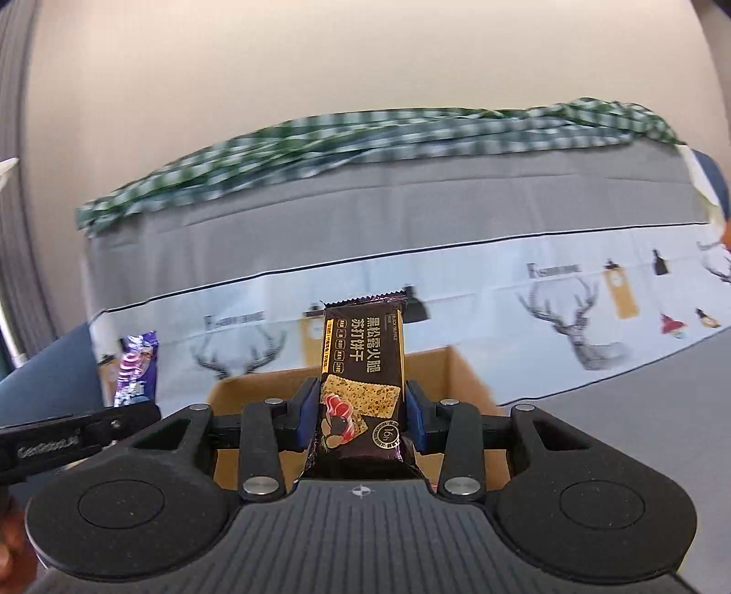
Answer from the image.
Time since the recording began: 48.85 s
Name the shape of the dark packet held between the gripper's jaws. Rectangular
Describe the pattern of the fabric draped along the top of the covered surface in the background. Green and white checks
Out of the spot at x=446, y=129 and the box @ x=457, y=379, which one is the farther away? the spot at x=446, y=129
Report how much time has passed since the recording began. 48.85 seconds have passed since the recording began.
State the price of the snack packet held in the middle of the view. Can't tell from the photo
